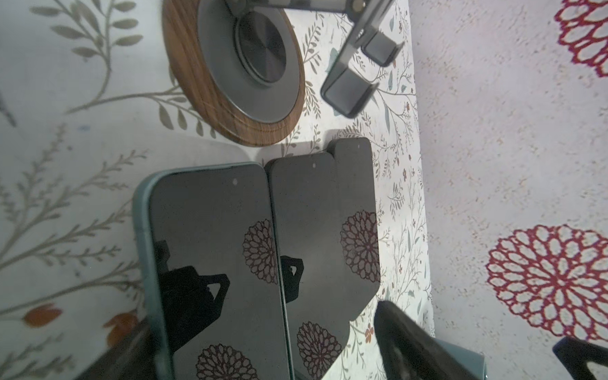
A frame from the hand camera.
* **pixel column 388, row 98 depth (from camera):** 12.3 inches
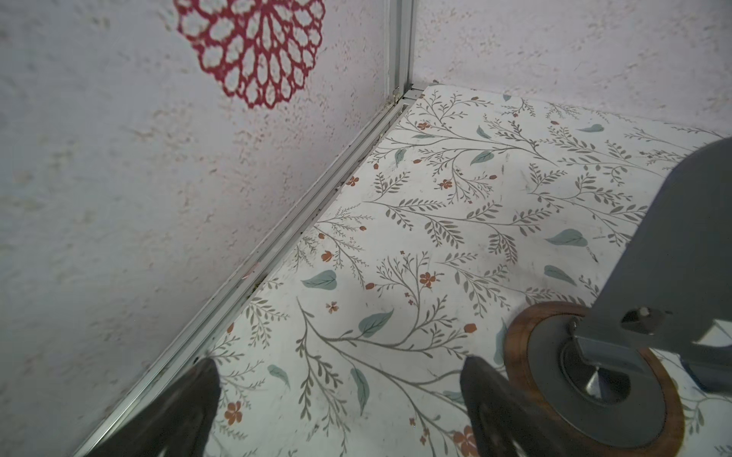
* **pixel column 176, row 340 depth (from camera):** 10.7 inches
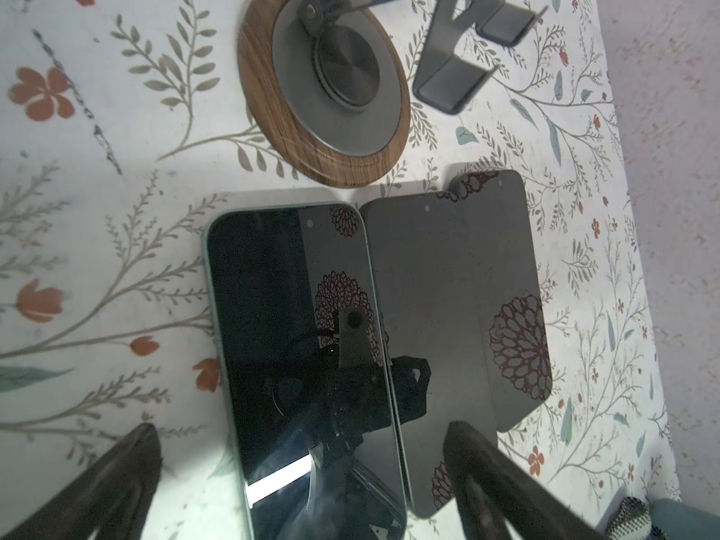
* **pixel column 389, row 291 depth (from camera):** 5.9 inches
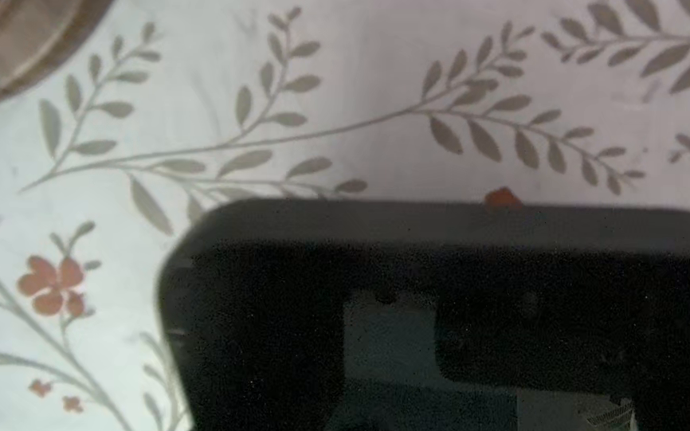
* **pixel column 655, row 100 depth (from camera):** 3.1 inches
